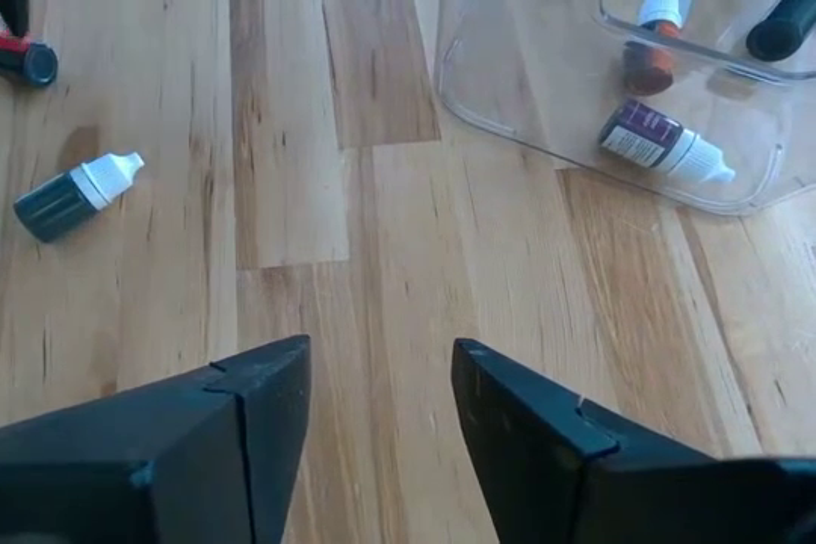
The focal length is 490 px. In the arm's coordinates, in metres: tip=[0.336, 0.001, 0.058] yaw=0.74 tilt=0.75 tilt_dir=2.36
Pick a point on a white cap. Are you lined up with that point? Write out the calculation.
White cap: pixel (703, 166)
Where the gripper would land if lowered vertically: (381, 399)
Offset right in the image ~ 0.125 m
Offset up in the image ~ 0.084 m
Image right, in the arm's axes = (cos(yaw), sin(yaw)) = (cos(0.74), sin(0.74)) = (0.738, 0.674)
Image up, in the arm's axes = (-sin(yaw), cos(yaw)) = (-0.674, 0.738)
Move = offset right * image right + offset up * image up = 0.125 * (0.738, 0.674) + 0.084 * (-0.674, 0.738) = (0.036, 0.146) m
New position = tip + move = (0.336, 0.001) + (0.036, 0.146) = (0.372, 0.147) m
Length of the move = sqrt(0.036**2 + 0.146**2) = 0.150 m
Lined up (within 0.02 m)? 0.150 >= 0.02, so no
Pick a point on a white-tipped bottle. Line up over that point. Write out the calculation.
White-tipped bottle: pixel (79, 194)
Where the gripper would land if lowered vertically: (381, 399)
Offset right in the image ~ -0.111 m
Offset up in the image ~ 0.073 m
Image right, in the arm's axes = (cos(yaw), sin(yaw)) = (cos(0.74), sin(0.74)) = (0.738, 0.674)
Image up, in the arm's axes = (-sin(yaw), cos(yaw)) = (-0.674, 0.738)
Move = offset right * image right + offset up * image up = -0.111 * (0.738, 0.674) + 0.073 * (-0.674, 0.738) = (-0.131, -0.021) m
New position = tip + move = (0.336, 0.001) + (-0.131, -0.021) = (0.205, -0.020) m
Length of the move = sqrt((-0.131)**2 + (-0.021)**2) = 0.133 m
Lined up to begin with (within 0.02 m)? 0.133 >= 0.02, so no
